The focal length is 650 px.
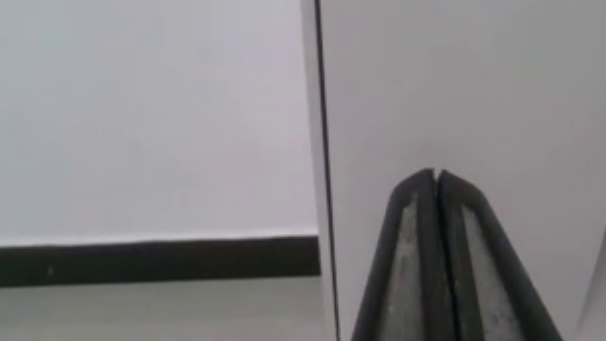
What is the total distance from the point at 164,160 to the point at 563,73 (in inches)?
22.22

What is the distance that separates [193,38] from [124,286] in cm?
40.6

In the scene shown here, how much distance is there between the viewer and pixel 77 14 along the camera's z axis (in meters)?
0.799

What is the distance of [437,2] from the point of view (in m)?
0.468

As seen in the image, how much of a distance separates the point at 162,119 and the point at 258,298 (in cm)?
29.4

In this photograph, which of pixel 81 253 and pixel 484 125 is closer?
pixel 484 125

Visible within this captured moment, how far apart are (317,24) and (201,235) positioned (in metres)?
0.545

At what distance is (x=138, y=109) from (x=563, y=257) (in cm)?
55.4

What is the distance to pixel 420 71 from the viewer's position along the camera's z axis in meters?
0.498

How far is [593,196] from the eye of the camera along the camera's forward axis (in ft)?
1.852

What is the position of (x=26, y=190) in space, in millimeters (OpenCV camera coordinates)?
(-377, 30, 930)

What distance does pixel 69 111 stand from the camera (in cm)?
86.4

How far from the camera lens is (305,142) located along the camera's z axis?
862 mm

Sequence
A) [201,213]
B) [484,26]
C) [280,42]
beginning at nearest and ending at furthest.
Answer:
1. [484,26]
2. [280,42]
3. [201,213]

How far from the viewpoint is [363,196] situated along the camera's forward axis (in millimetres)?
562

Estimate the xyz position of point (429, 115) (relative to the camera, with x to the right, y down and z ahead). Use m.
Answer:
(0.103, -0.045, 0.518)

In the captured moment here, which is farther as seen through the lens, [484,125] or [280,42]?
[280,42]

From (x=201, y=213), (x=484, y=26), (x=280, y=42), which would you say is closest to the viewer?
(x=484, y=26)

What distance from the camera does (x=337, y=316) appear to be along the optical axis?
0.641m

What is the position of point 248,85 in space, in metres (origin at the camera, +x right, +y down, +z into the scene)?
(-0.066, -0.105, 0.834)

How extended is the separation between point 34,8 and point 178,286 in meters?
0.425

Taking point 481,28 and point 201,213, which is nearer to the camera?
point 481,28

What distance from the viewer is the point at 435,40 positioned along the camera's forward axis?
0.484 m
